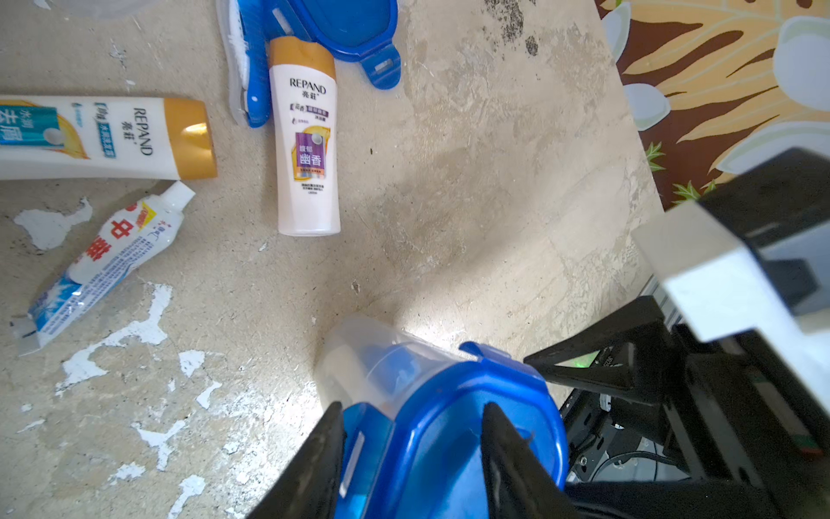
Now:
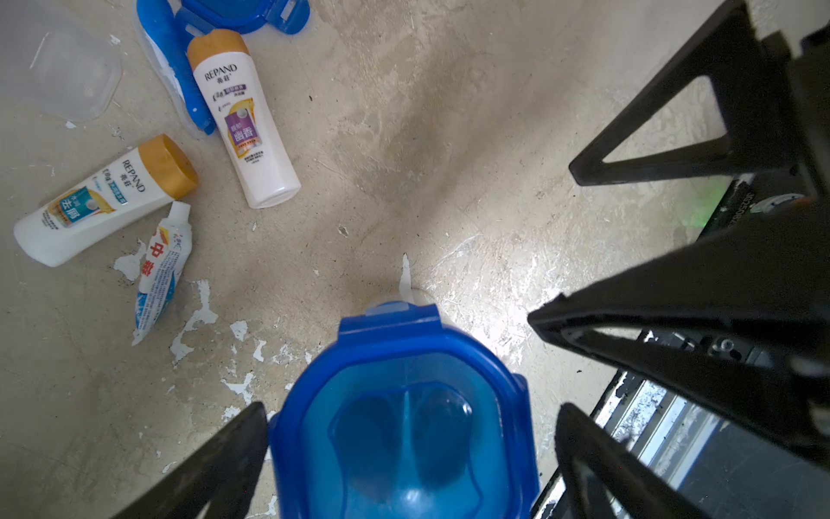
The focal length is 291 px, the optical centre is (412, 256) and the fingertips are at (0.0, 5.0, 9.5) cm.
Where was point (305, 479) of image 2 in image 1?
out of view
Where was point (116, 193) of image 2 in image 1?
[104, 140]
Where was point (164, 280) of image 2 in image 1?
[116, 272]
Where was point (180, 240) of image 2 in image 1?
[163, 229]
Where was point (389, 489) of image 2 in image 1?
out of view
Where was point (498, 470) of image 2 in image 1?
out of view
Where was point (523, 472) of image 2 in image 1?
out of view
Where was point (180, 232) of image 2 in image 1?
[170, 221]
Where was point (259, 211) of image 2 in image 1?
[276, 234]
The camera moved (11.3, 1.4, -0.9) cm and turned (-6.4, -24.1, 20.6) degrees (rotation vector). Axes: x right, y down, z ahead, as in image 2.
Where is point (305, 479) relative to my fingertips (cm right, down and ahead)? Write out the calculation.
Match in image 1: out of view, so can't triangulate
Estimated depth ≈ 9.5 cm
Right of the camera ≈ -3.5 cm
Down from the camera ≈ 6.8 cm
From the fingertips = (right, down, depth) - fingertips = (-3.5, 6.8, 9.5) - (0.0, 5.0, 9.5) = (-3.5, 1.8, 0.0) cm
Between the fingers? maybe
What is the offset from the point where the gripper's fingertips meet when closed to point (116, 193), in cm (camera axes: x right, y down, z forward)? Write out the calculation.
Match in image 1: (104, 140)
Lens distortion: small
Corrected for the turn = (104, 140) rotated by (6.4, 24.1, -20.6) degrees = (267, 209)
Shift in x = 267 - 116 = 151 px
Pixels from centre = 267 - 412 = -145 px
Depth = (focal length * move right - pixels from centre * move ahead) / shift = (291 * 11.3 - (-145) * (-0.9)) / 151 = (3288.3 - 130.5) / 151 = 3157.8 / 151 = 20.9 cm
Right of the camera ≈ -21.3 cm
Down from the camera ≈ -4.3 cm
From the fingertips = (right, down, depth) - fingertips = (-21.3, -4.3, 20.9) - (0.0, 5.0, 9.5) = (-21.3, -9.3, 11.4) cm
Between the fingers? no
